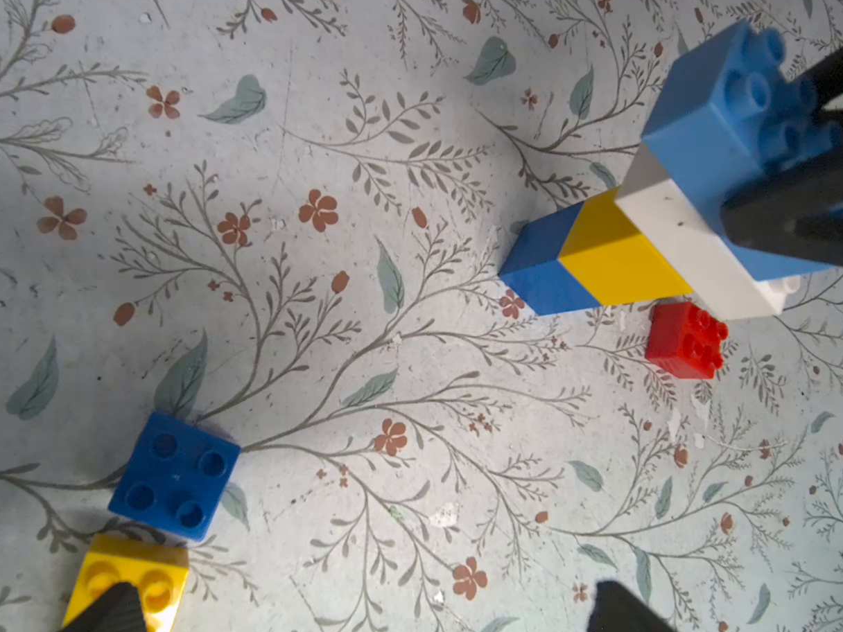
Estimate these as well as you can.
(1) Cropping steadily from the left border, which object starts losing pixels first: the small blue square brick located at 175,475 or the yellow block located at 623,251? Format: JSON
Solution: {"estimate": "the small blue square brick"}
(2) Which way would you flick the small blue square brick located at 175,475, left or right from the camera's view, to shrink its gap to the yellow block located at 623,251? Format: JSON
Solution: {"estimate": "right"}
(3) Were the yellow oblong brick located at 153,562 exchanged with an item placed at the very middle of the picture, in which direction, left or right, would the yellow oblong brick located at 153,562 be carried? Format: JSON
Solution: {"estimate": "right"}
